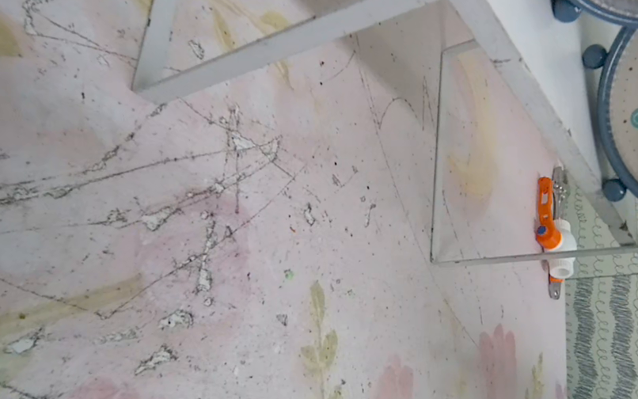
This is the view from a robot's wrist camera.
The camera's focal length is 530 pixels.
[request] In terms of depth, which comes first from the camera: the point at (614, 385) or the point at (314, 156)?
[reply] The point at (314, 156), by the look of it.
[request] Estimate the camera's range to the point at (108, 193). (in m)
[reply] It's roughly 0.241 meters from the lens.
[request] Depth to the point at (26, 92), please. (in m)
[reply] I'd estimate 0.223 meters.
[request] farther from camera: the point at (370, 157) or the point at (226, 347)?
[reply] The point at (370, 157) lies farther out.
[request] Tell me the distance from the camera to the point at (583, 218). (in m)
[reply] It's roughly 0.859 meters from the lens.
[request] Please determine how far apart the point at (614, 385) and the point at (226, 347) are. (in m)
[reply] About 0.700 meters apart.
